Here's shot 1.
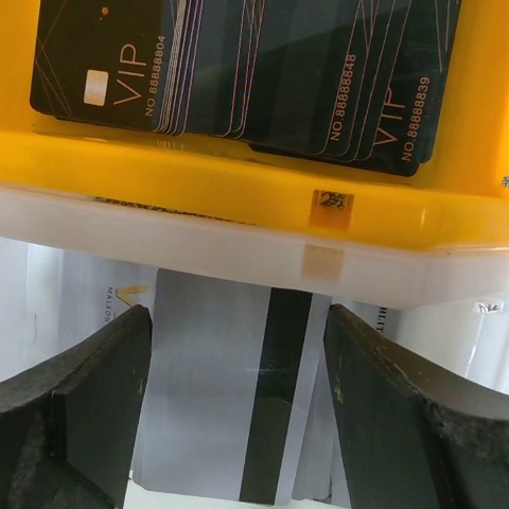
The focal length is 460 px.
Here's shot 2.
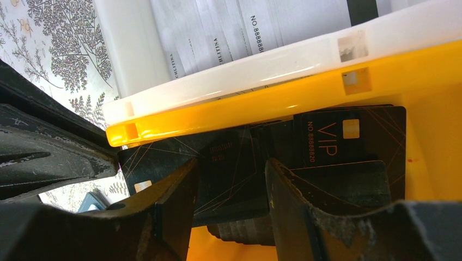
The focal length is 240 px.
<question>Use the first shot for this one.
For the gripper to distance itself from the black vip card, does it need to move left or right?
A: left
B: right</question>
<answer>B</answer>
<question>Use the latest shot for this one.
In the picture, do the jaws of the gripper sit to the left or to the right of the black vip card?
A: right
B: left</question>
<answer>B</answer>
